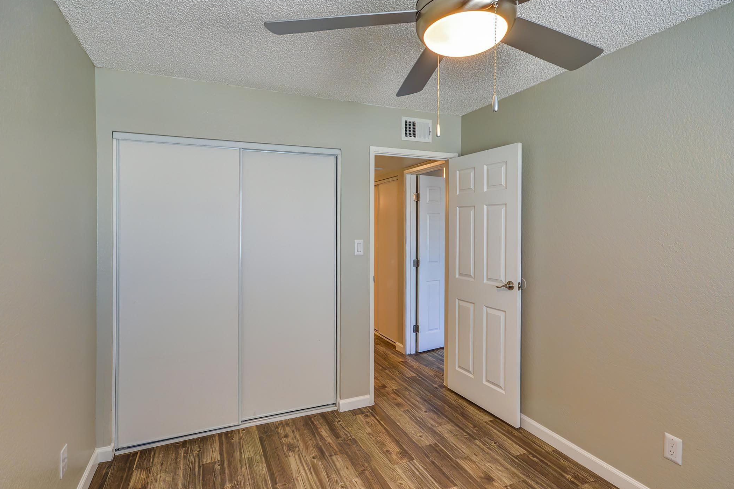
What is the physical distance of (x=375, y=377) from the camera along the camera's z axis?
3480mm

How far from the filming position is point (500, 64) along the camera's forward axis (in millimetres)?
2192

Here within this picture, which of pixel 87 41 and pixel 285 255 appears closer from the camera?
pixel 87 41

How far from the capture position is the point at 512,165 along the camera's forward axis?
2.55 m

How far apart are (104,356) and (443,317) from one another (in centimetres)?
332

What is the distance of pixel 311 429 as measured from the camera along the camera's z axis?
253 centimetres

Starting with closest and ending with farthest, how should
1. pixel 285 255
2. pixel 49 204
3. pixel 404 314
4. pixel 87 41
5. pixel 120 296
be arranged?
pixel 49 204
pixel 87 41
pixel 120 296
pixel 285 255
pixel 404 314

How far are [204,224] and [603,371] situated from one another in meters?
2.56

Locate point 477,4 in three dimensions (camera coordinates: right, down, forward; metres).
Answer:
(0.31, -0.67, 1.08)

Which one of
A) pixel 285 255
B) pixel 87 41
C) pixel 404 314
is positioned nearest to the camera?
pixel 87 41

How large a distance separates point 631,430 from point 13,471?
2.67 meters

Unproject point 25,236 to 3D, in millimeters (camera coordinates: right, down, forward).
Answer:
(-1206, -27, 1270)

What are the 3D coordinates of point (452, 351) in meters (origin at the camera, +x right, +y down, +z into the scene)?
(0.72, 0.92, 3.15)

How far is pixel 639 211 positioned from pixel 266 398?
2.56 metres

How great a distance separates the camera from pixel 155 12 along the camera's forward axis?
1648 mm

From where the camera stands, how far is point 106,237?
215 cm

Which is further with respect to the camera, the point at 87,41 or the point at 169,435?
the point at 169,435

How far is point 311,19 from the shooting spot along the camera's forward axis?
119 cm

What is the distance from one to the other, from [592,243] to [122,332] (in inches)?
112

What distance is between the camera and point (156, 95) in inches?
89.7

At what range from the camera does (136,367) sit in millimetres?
2239

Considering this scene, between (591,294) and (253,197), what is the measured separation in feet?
7.28

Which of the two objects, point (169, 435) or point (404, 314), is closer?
point (169, 435)
